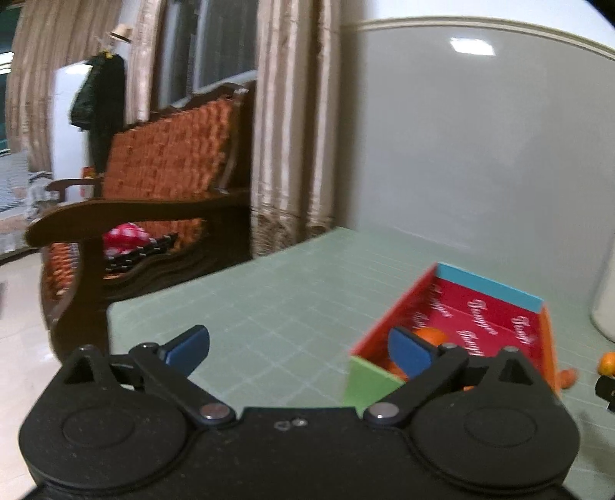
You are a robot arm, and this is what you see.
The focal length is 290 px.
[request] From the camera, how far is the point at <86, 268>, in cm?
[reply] around 47.3 centimeters
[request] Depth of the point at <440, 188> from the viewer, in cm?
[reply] around 54.3 centimeters
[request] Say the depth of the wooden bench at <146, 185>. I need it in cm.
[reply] around 106.0 centimeters
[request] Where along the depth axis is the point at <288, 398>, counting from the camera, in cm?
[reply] around 21.3 centimeters
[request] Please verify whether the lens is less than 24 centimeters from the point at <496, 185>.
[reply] no
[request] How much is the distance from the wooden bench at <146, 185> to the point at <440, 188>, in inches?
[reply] around 43.1 inches
